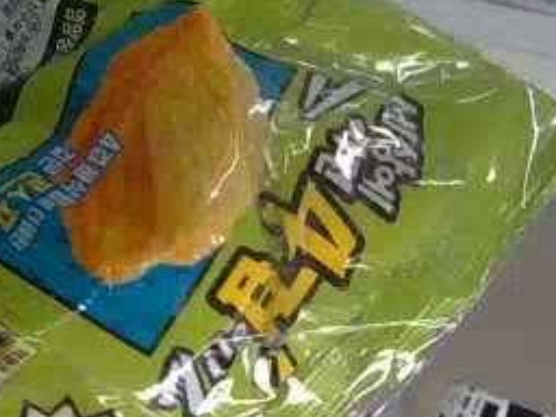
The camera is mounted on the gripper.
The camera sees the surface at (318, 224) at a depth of 14.5 centimeters.
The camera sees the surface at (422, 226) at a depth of 15.3 centimeters.
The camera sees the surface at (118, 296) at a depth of 13.2 centimeters.
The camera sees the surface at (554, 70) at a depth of 21.8 centimeters.
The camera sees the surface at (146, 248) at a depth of 13.2 centimeters.
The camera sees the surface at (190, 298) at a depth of 13.5 centimeters.
